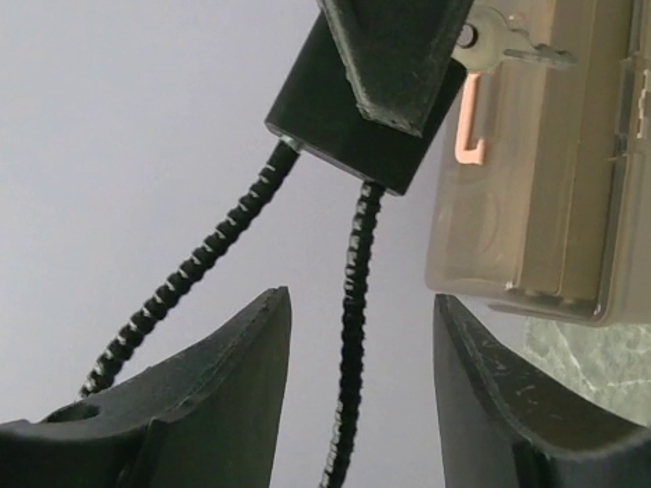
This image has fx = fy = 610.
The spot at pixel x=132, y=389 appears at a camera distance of 8.9 cm.
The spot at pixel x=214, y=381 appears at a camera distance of 9.0 cm.
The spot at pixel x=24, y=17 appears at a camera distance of 67.0 cm.
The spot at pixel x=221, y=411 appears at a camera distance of 8.6 cm.
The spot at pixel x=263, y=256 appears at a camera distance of 75.7 cm.
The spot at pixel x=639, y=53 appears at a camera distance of 54.6 cm.
